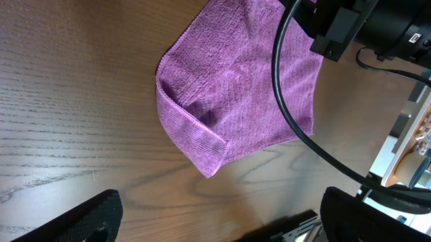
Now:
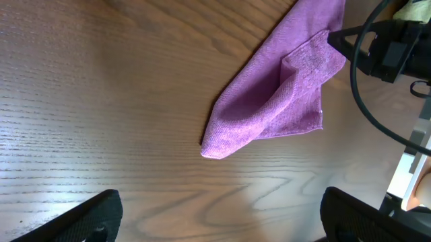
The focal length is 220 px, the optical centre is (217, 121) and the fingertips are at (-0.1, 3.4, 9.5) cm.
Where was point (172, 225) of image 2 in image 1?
[162, 194]
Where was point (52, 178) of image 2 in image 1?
[31, 140]
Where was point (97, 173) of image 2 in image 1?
[82, 138]
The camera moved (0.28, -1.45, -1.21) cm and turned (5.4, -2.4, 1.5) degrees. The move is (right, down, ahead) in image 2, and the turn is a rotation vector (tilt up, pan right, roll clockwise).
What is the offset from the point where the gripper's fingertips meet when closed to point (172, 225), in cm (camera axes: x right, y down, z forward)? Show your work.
Same point in image 1: (162, 194)
Lens distortion: small
Corrected for the turn = (162, 194) rotated by (-5.4, 2.4, -1.5) degrees = (172, 218)
Parallax in y = 218 − 225 = -7 px, too small to triangulate
Estimated depth ≈ 28.8 cm
Right of the camera ≈ -6.0 cm
Down from the camera ≈ 13.8 cm
From the fingertips = (right, down, depth) − fingertips = (-6.0, 13.8, 28.8) − (-0.1, 3.4, 9.5) = (-5.9, 10.4, 19.3) cm
Is that point where the fingertips would close? no
